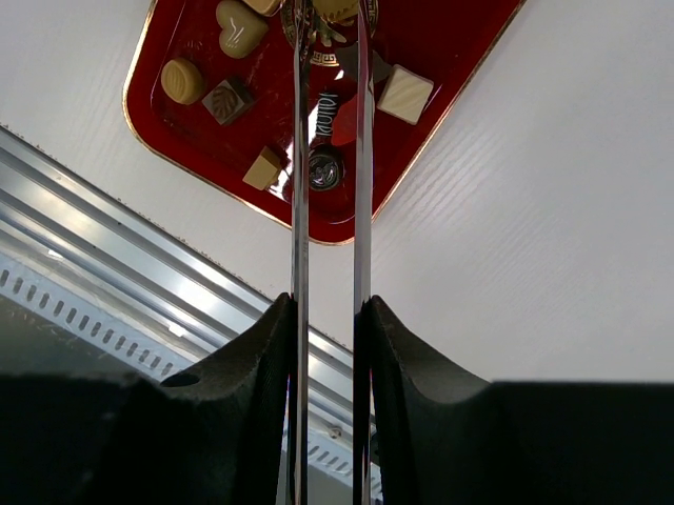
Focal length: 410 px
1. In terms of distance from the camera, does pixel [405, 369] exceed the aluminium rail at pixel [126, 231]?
nope
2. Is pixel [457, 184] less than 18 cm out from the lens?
nope
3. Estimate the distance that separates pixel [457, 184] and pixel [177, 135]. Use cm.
18.4 cm
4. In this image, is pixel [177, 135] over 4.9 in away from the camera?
yep
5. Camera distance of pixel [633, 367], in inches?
12.9 in
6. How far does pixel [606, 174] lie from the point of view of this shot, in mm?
263 mm
